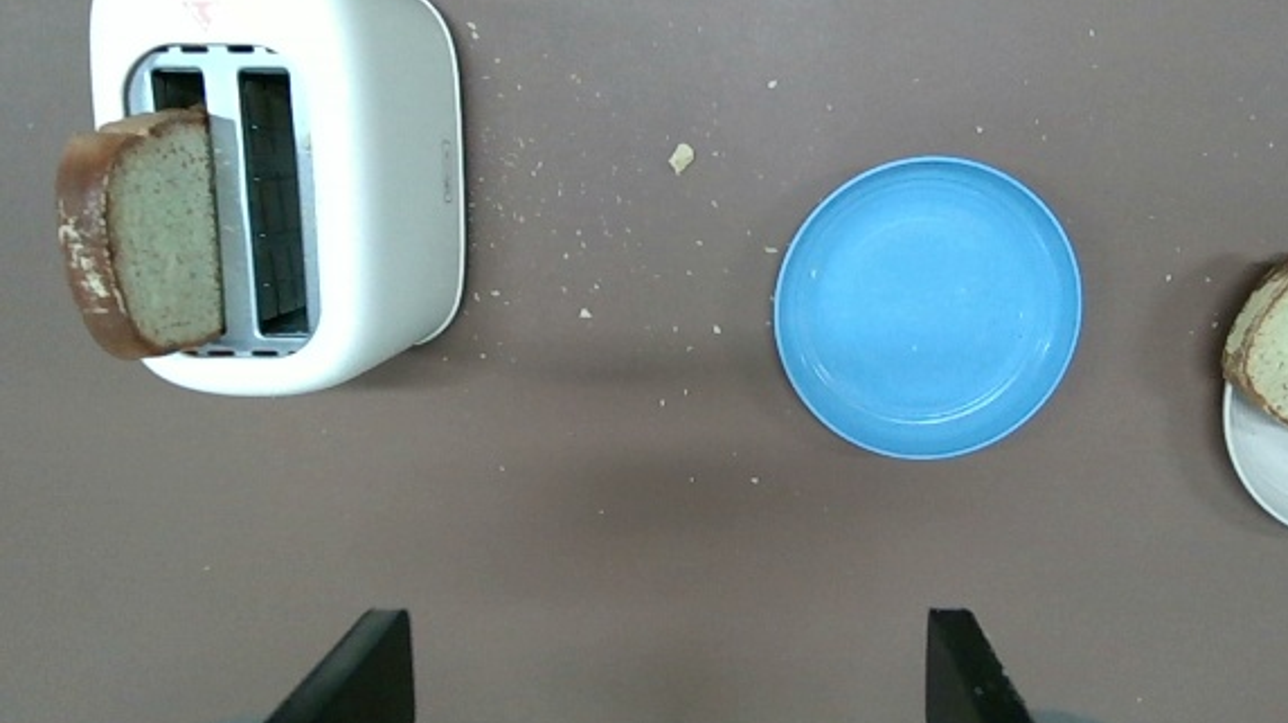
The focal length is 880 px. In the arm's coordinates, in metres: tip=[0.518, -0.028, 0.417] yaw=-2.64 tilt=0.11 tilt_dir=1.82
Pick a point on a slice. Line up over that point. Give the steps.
Slice: at (131, 181)
Going straight down, the gripper lands at: (729, 267)
Error right in the image ≈ -0.242 m
Error up in the image ≈ 0.076 m
Image right, in the arm's axes = (cos(yaw), sin(yaw)) = (cos(-2.64), sin(-2.64)) = (-0.877, -0.481)
Image up, in the arm's axes = (-sin(yaw), cos(yaw)) = (0.481, -0.877)
Move = error right × image right + error up × image up = -0.242 × (-0.877, -0.481) + 0.076 × (0.481, -0.877) = (0.249, 0.050) m
New position = tip + move = (0.518, -0.028) + (0.249, 0.050) = (0.767, 0.022) m
Distance to move = √(0.249² + 0.050²) = 0.254 m
Lined up before the move (within 0.02 m)? 0.254 ≥ 0.02, so no
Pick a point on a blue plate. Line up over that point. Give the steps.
Blue plate: at (928, 289)
Going straight down, the gripper lands at: (729, 267)
Error right in the image ≈ 0.131 m
Error up in the image ≈ -0.016 m
Image right, in the arm's axes = (cos(yaw), sin(yaw)) = (cos(-2.64), sin(-2.64)) = (-0.877, -0.481)
Image up, in the arm's axes = (-sin(yaw), cos(yaw)) = (0.481, -0.877)
Move = error right × image right + error up × image up = 0.131 × (-0.877, -0.481) + (-0.016) × (0.481, -0.877) = (-0.123, -0.049) m
New position = tip + move = (0.518, -0.028) + (-0.123, -0.049) = (0.395, -0.077) m
Distance to move = √((-0.123)² + (-0.049)²) = 0.132 m
Lined up before the move (within 0.02 m)? 0.132 ≥ 0.02, so no
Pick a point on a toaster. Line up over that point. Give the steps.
Toaster: at (323, 73)
Going straight down, the gripper lands at: (729, 267)
Error right in the image ≈ -0.185 m
Error up in the image ≈ 0.121 m
Image right, in the arm's axes = (cos(yaw), sin(yaw)) = (cos(-2.64), sin(-2.64)) = (-0.877, -0.481)
Image up, in the arm's axes = (-sin(yaw), cos(yaw)) = (0.481, -0.877)
Move = error right × image right + error up × image up = -0.185 × (-0.877, -0.481) + 0.121 × (0.481, -0.877) = (0.220, -0.017) m
New position = tip + move = (0.518, -0.028) + (0.220, -0.017) = (0.738, -0.045) m
Distance to move = √(0.220² + (-0.017)²) = 0.221 m
Lined up before the move (within 0.02 m)? 0.221 ≥ 0.02, so no
